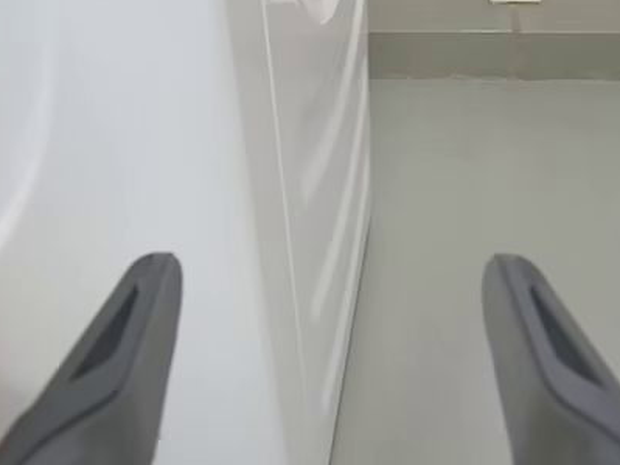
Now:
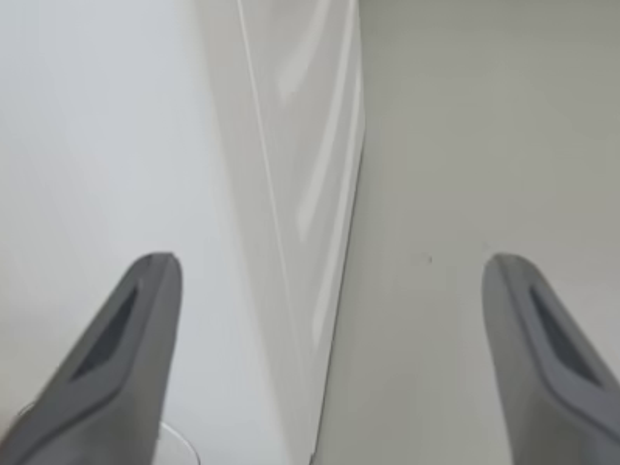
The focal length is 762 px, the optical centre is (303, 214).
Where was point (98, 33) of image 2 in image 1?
[159, 153]
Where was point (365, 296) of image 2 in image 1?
[369, 373]
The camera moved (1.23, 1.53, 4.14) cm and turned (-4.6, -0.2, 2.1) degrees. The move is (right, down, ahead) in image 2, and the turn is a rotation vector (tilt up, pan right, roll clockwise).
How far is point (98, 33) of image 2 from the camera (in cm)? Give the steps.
In image 1: (159, 153)
Lens distortion: small
Corrected for the turn = (159, 153) rotated by (4.6, 0.2, -2.1) degrees = (157, 96)
Disparity in y = 96 - 33 = 63 px
Pixels from centre = 96 - 214 = -118 px
Depth = (focal length * move down - pixels from centre * move ahead) / disparity = (762 * 1.53 - (-118) * 4.14) / 63 = (1165.86 - (-488.52)) / 63 = 1654.38 / 63 = 26.3 cm
